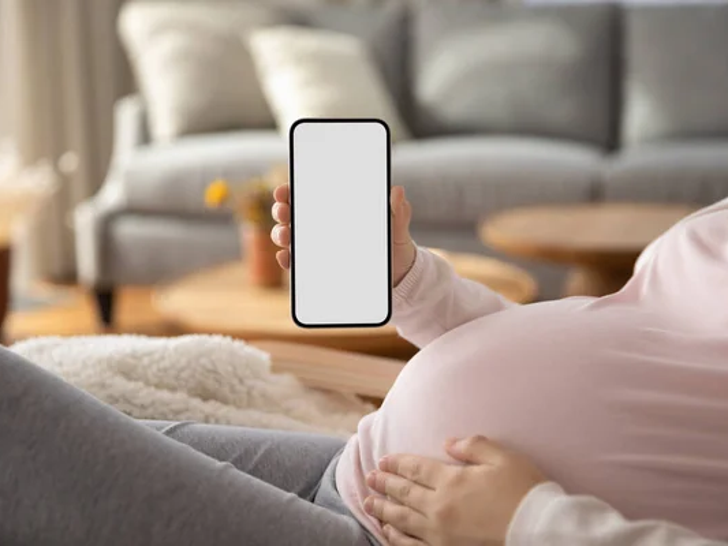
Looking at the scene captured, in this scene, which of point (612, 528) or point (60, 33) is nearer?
point (612, 528)

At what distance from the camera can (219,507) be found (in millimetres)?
715

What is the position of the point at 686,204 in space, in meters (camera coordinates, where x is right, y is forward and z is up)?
(0.89, 2.84, 0.19)

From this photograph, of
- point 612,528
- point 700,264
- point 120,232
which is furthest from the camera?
point 120,232

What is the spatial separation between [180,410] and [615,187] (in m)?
2.09

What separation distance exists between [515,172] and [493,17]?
0.80m

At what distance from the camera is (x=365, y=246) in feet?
2.62

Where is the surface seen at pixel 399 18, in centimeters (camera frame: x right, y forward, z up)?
(12, 355, 88)

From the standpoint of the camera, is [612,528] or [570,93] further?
[570,93]

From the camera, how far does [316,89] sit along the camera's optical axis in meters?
3.17

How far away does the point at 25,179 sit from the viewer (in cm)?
276

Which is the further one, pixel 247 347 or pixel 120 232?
pixel 120 232

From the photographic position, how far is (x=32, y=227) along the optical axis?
3.61 metres

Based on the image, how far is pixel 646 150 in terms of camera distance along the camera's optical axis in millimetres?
3067

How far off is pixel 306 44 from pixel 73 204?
3.72 feet

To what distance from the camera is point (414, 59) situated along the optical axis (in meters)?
3.51

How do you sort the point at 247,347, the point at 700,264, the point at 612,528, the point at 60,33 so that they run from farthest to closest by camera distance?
the point at 60,33, the point at 247,347, the point at 700,264, the point at 612,528

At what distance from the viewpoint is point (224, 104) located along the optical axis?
10.8 ft

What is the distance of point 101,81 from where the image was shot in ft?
12.3

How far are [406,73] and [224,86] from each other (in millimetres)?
643

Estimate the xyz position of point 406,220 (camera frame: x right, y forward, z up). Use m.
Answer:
(0.03, 0.84, 0.04)

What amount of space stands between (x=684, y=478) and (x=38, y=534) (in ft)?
1.46

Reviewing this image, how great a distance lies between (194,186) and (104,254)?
337mm
